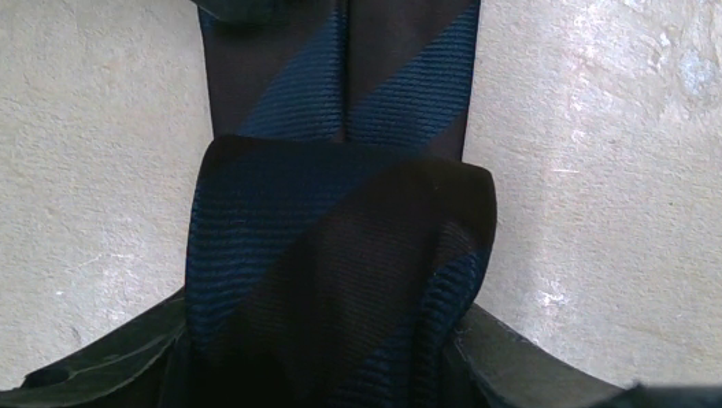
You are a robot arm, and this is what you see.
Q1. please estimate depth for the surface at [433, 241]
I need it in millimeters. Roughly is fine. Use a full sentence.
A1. The surface at [433, 241] appears at a camera distance of 101 mm.

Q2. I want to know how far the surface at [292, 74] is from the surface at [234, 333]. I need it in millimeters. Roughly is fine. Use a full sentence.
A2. The surface at [292, 74] and the surface at [234, 333] sit about 68 mm from each other.

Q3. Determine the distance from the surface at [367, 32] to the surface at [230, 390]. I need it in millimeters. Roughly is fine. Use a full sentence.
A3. The surface at [367, 32] and the surface at [230, 390] sit about 88 mm from each other.

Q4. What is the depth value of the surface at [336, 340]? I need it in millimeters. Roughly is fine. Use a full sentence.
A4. The z-distance from the camera to the surface at [336, 340] is 100 mm.

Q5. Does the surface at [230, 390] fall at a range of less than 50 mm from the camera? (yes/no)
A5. No.

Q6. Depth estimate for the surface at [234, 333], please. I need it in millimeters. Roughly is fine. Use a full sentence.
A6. The surface at [234, 333] lies at roughly 101 mm from the camera.

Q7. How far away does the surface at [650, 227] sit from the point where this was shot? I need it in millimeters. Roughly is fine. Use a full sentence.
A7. Measured from the camera, the surface at [650, 227] is 156 mm away.

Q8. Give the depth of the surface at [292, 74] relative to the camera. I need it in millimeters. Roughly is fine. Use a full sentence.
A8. The estimated depth of the surface at [292, 74] from the camera is 142 mm.

